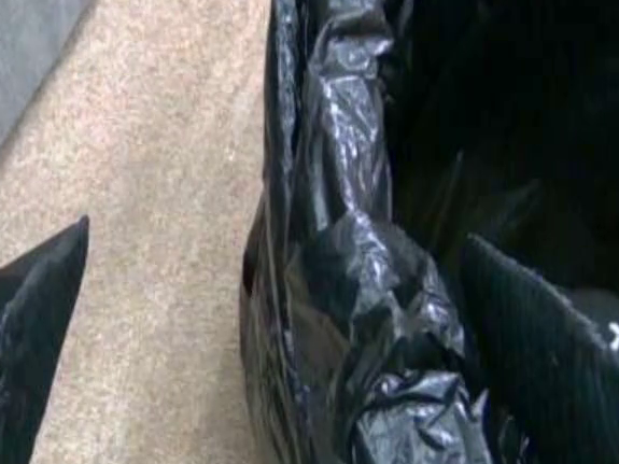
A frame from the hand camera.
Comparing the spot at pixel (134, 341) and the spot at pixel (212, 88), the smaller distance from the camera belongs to the spot at pixel (134, 341).
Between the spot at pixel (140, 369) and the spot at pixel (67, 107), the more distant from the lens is the spot at pixel (67, 107).
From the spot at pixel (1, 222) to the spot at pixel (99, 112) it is 10 cm.
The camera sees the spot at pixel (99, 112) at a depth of 41 cm.
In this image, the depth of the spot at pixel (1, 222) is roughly 37 cm.
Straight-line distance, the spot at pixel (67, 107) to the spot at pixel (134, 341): 16 cm.
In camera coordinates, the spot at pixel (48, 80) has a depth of 41 cm.
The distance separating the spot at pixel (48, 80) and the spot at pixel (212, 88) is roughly 14 cm.
